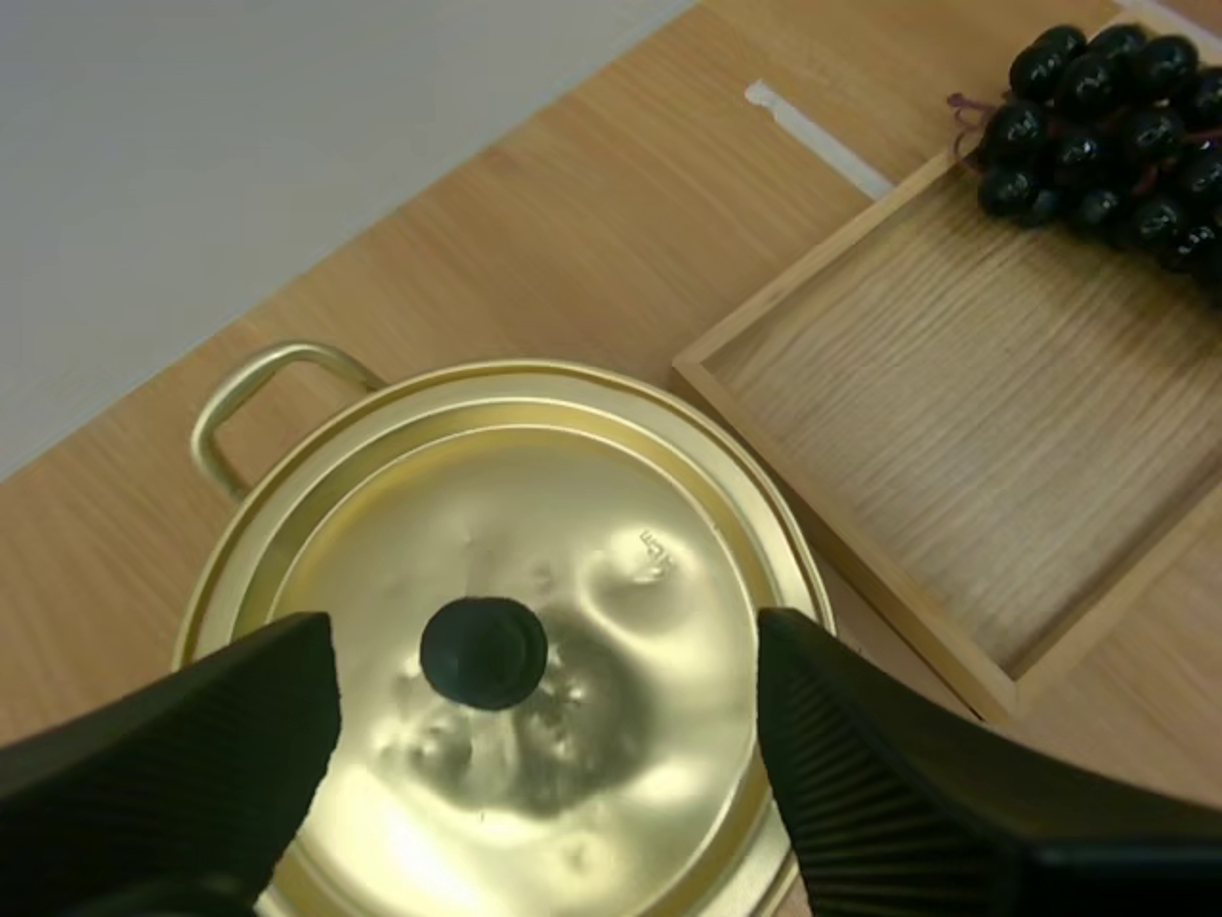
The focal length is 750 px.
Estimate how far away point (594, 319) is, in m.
0.305
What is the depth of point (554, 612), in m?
0.191
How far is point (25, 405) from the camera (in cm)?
30.6
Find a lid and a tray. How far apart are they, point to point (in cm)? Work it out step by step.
Lid: pixel (579, 772), depth ~ 17.7 cm
Tray: pixel (978, 400), depth ~ 27.3 cm
Gap across the image ~ 17.1 cm
Depth gap = 27.3 - 17.7 = 9.6 cm
Total distance = sqrt(gap across the image**2 + depth gap**2) = sqrt(17.1**2 + 9.6**2) = 19.6 cm
